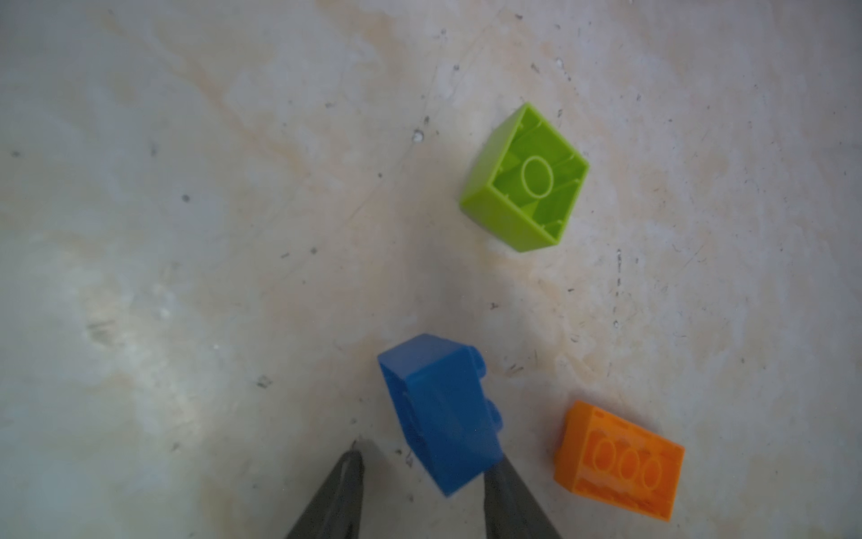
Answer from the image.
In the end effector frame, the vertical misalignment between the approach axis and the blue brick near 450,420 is 1 inch up.
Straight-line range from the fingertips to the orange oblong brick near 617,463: 3 inches.
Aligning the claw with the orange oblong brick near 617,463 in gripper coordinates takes 3 inches right and 1 inch down.
